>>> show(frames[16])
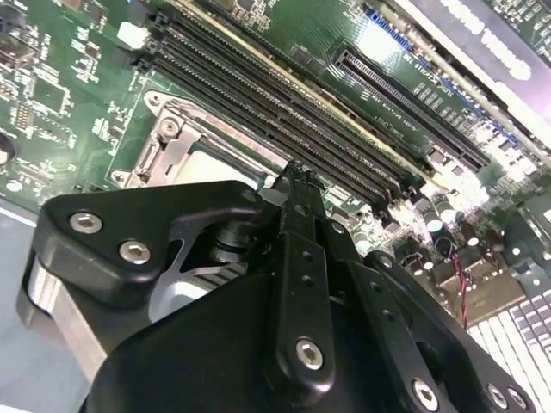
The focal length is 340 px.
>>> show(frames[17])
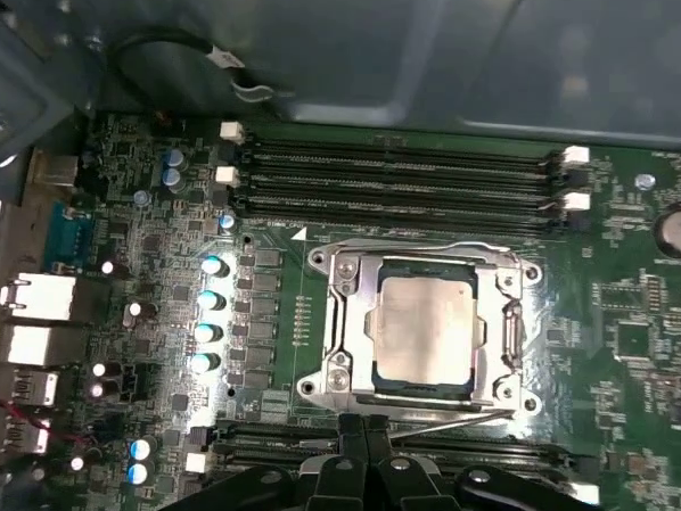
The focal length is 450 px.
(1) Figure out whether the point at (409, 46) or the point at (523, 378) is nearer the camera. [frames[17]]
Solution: The point at (409, 46)
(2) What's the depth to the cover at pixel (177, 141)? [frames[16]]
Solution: 16.8 centimetres
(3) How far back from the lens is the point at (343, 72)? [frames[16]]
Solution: 14.8 centimetres
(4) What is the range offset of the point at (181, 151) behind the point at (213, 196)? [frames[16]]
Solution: 7.0 centimetres
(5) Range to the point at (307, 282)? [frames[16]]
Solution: 8.3 centimetres
